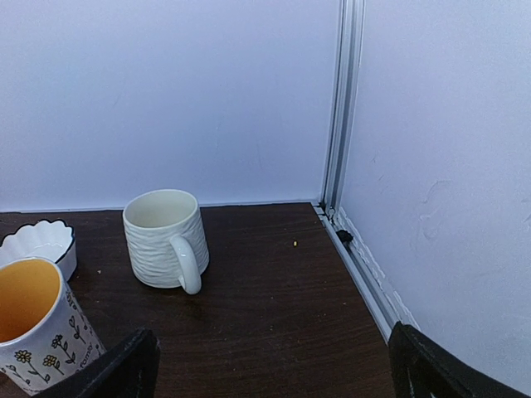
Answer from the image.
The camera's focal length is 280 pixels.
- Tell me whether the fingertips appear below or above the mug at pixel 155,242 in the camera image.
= below
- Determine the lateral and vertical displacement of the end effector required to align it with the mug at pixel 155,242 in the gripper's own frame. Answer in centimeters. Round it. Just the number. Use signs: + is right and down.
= -12, 7
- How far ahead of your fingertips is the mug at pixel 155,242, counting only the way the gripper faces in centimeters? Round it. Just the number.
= 17
